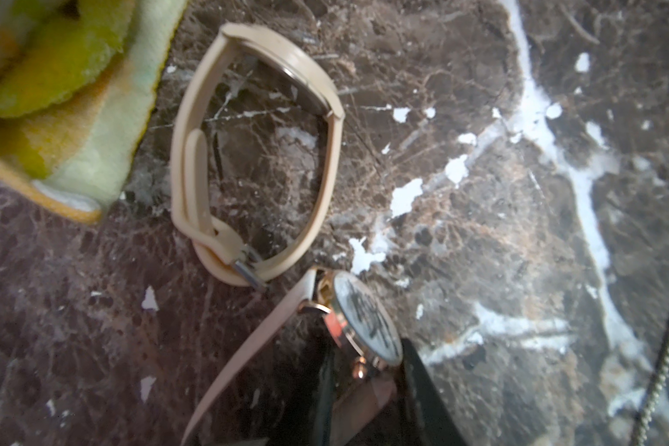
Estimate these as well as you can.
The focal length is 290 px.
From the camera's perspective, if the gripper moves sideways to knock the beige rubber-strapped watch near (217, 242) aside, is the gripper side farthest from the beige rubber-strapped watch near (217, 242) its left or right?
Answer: Right.
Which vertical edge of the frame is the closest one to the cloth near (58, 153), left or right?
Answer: Left.
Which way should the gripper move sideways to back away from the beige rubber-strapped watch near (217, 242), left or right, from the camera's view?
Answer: Right.
